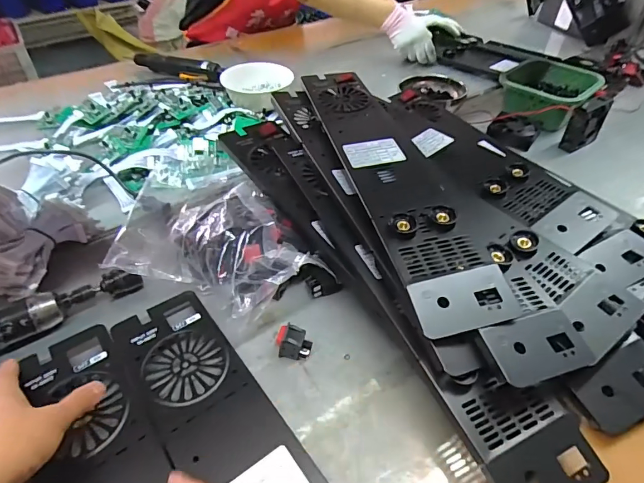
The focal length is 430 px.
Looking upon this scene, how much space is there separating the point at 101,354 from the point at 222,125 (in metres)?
0.46

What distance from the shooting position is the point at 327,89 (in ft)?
2.19

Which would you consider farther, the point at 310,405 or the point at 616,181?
the point at 616,181

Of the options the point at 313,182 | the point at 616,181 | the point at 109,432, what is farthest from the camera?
the point at 616,181

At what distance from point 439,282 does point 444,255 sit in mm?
37

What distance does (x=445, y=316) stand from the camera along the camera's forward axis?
0.39 m

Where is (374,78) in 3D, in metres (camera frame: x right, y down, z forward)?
(0.125, -0.388, 1.017)

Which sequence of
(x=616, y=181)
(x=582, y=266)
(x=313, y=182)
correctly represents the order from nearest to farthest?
1. (x=582, y=266)
2. (x=313, y=182)
3. (x=616, y=181)

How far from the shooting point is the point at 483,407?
1.210ft

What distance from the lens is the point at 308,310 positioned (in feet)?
1.65

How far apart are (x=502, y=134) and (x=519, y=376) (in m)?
0.54

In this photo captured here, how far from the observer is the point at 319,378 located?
43.7cm

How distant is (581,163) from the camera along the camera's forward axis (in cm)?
74.5

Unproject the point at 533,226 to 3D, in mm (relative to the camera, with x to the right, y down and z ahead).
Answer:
(250, -18, 507)

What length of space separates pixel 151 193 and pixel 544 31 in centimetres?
127.1

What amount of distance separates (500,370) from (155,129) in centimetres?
65.0

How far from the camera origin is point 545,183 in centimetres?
55.5

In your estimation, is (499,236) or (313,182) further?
(313,182)

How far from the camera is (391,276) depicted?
421 mm

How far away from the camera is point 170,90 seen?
80.6 cm

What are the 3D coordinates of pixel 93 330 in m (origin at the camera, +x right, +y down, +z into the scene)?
(-0.240, 0.094, 0.452)

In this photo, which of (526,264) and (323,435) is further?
(526,264)

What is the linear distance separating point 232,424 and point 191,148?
46.8cm
